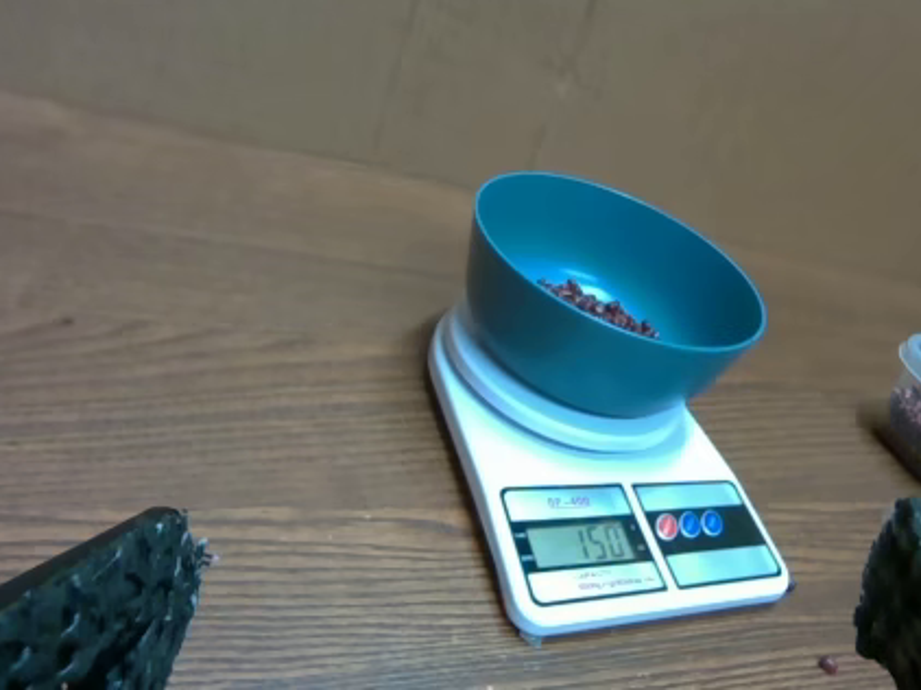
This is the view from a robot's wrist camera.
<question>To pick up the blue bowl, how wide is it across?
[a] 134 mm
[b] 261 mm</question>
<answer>[a]</answer>
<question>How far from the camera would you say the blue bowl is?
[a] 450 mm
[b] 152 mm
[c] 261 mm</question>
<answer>[a]</answer>
